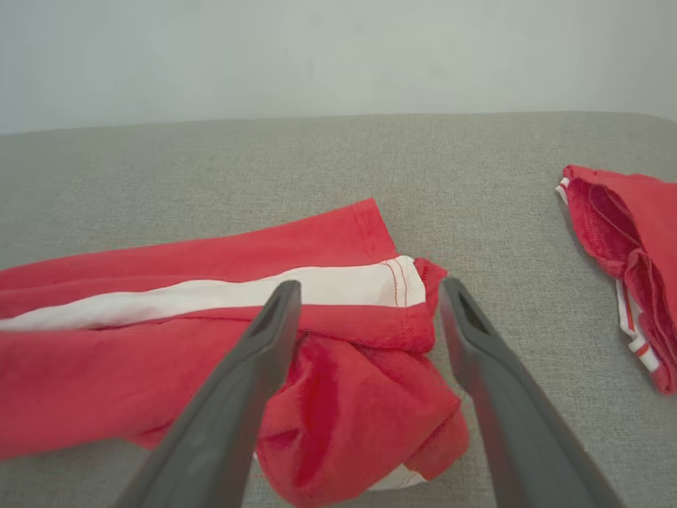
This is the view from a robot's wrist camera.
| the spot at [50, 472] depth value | 7.7 in |
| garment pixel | [142, 353] |
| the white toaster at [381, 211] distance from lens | white toaster not visible |
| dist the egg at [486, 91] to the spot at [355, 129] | can't see any egg |
